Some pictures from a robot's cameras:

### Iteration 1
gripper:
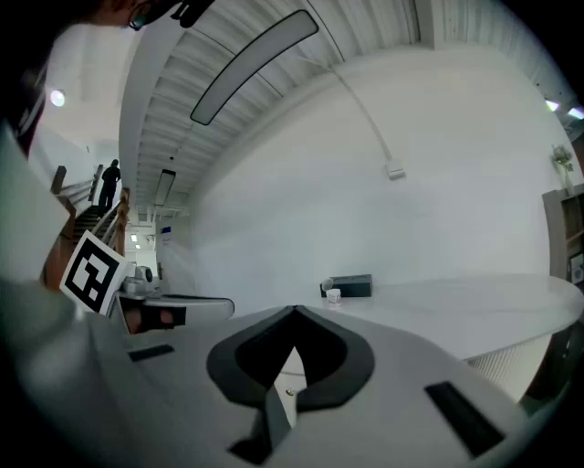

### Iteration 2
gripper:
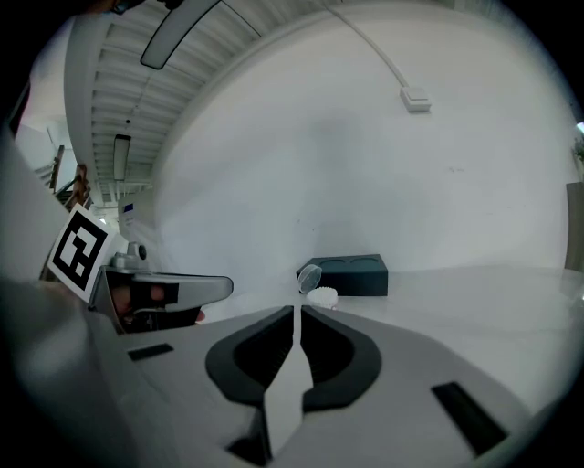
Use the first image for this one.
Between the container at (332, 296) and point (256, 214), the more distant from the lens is point (256, 214).
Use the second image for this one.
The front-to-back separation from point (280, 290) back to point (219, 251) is thirty-six centimetres.
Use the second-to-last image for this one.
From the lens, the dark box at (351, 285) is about fifty-seven centimetres away.
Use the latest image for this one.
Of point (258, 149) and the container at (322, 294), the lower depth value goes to the container at (322, 294).
